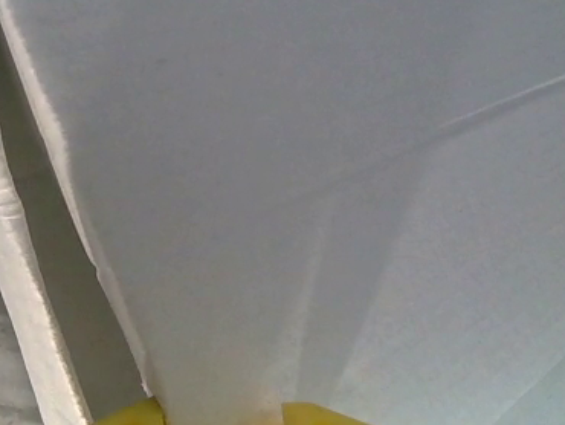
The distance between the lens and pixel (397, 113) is 0.123 m.
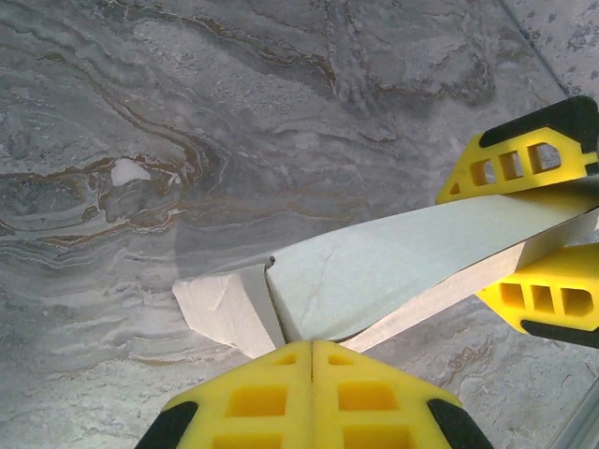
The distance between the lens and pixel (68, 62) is 0.235 m.
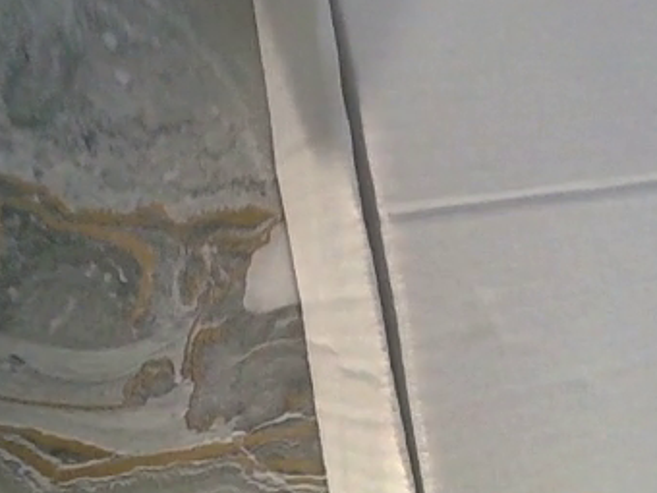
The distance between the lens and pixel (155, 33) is 0.140 m.
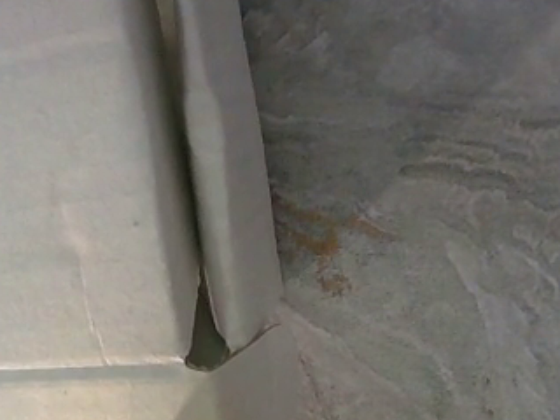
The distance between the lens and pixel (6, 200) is 0.091 m.
